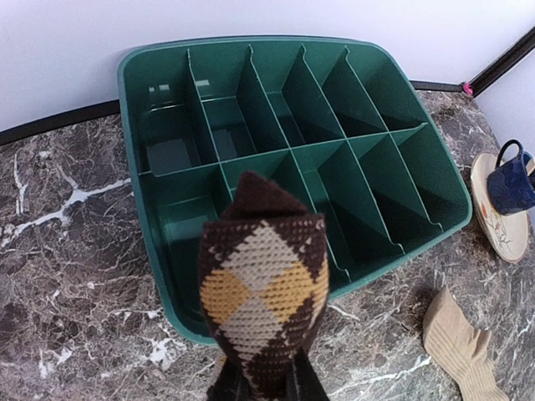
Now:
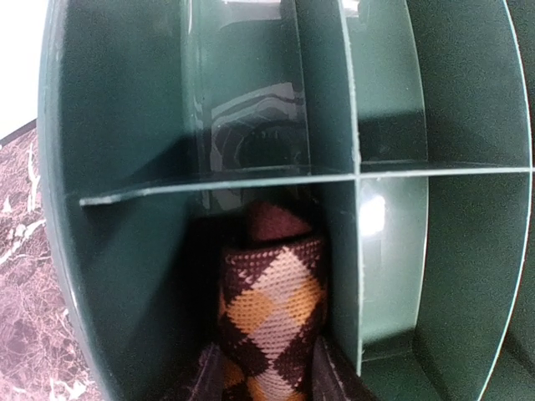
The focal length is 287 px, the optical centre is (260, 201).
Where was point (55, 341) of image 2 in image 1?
[45, 318]
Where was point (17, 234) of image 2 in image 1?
[6, 232]
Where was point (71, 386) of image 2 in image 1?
[59, 353]
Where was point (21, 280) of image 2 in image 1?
[11, 270]
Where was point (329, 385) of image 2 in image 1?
on the gripper
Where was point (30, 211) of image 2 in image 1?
[19, 214]
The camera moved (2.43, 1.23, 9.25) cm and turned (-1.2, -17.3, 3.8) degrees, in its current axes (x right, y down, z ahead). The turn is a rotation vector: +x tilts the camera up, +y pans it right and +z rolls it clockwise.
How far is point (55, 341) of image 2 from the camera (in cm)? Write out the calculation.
Same point in image 1: (45, 318)
Lens distortion: too large to triangulate
Depth ≈ 14.7 cm
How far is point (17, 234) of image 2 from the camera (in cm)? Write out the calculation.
Same point in image 1: (6, 232)
Lens distortion: too large to triangulate
Depth ≈ 17.4 cm
